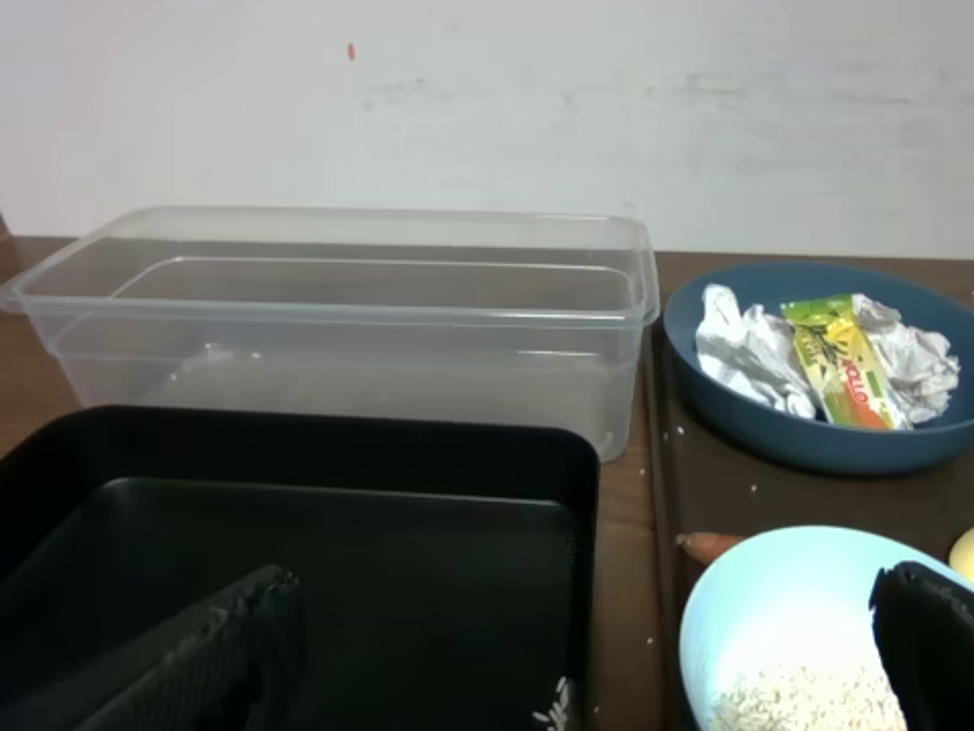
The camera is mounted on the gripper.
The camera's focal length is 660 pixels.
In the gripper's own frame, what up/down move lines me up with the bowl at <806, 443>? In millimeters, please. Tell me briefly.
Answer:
Move 114 mm down.
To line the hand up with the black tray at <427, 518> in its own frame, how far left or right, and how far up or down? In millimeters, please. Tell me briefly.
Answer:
Move the gripper 79 mm left and 138 mm down.
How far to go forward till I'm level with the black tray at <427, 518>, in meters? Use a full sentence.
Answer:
Projected onto the approach axis, the distance from the fingertips to the black tray at <427, 518> comes to 0.188 m.
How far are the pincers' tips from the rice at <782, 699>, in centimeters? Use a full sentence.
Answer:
The Euclidean distance from the gripper fingertips to the rice at <782, 699> is 18.5 cm.
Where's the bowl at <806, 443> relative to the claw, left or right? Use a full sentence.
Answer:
To line up with the bowl at <806, 443>, the gripper must shift right.
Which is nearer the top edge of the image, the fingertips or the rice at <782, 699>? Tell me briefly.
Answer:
The fingertips are closer to the top edge than the rice at <782, 699>.
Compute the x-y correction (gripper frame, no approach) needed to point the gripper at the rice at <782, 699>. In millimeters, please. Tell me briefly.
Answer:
Shift 72 mm right and 144 mm down.
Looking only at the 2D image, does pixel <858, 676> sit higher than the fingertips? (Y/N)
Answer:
N.
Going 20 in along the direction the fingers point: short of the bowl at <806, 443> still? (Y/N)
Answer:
N
